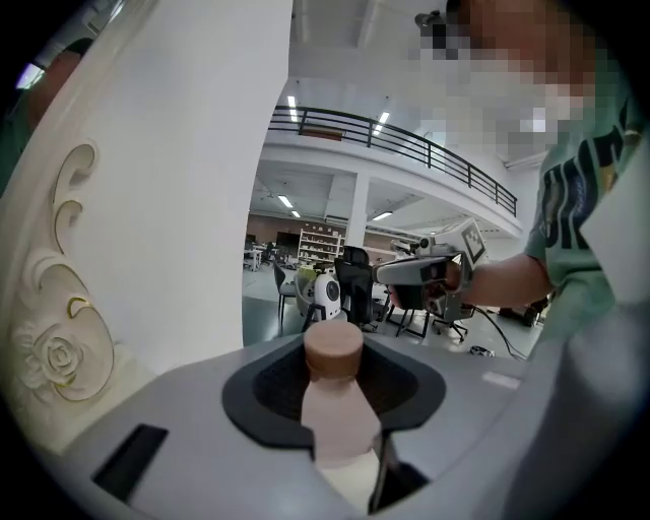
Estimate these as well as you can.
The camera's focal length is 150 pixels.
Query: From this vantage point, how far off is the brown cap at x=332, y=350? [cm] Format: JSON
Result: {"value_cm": 7}
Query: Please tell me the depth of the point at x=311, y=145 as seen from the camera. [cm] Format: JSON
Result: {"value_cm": 215}
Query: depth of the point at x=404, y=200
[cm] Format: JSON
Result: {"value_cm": 352}
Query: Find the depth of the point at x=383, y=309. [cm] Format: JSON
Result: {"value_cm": 162}
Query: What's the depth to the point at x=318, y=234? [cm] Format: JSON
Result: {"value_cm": 533}
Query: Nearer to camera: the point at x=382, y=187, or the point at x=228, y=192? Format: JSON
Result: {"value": "point at x=228, y=192"}
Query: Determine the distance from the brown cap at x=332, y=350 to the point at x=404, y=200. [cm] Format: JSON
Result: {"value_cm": 425}
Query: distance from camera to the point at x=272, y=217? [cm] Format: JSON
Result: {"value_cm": 521}
